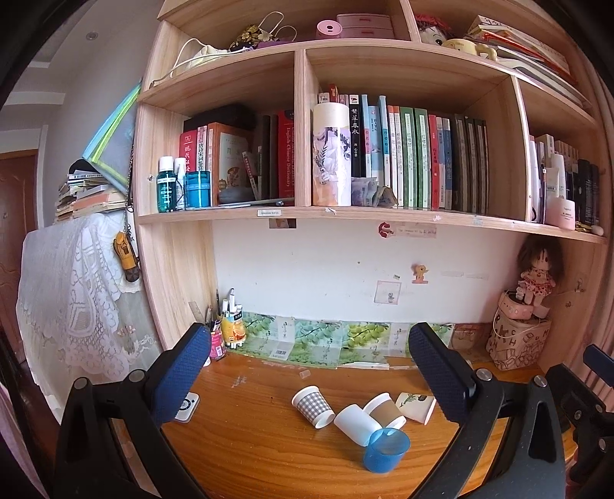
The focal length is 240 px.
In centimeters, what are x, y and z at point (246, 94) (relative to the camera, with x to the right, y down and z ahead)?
(-14.2, -37.7, 44.0)

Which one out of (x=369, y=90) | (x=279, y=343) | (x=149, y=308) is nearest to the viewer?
(x=369, y=90)

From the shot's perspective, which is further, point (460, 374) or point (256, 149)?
point (256, 149)

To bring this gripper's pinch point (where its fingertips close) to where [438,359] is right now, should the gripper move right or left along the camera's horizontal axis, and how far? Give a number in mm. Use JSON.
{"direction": "right", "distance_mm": 52}

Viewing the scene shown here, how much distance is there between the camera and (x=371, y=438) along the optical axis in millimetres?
297

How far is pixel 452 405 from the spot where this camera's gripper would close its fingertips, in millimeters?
89

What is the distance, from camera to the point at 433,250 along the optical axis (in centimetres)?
58.8

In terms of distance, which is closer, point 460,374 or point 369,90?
point 460,374

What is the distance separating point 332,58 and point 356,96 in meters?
0.110

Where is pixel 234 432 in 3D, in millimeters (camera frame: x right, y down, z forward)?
(-161, 383, 391)

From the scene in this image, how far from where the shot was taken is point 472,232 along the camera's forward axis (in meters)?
0.547

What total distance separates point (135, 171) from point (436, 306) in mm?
872

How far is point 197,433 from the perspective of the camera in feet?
1.208

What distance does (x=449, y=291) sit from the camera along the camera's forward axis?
603 mm

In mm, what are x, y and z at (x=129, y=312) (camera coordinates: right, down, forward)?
(-460, 144, 468)

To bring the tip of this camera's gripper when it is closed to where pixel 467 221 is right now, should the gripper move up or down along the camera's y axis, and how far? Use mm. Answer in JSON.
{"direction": "up", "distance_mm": 87}

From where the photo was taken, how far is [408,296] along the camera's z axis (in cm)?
63.4

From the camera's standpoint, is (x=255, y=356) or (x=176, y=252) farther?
(x=255, y=356)

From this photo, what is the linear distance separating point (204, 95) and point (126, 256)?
15.88 inches

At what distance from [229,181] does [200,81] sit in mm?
278

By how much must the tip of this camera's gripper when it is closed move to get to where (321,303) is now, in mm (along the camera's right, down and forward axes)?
(41, 106, 567)

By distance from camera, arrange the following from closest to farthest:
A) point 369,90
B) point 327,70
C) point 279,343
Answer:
point 327,70, point 369,90, point 279,343

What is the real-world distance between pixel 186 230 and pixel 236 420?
0.508 metres

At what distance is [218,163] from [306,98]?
304mm

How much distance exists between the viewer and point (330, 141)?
0.328 m

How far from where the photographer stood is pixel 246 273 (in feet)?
2.384

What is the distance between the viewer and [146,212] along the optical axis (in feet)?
1.453
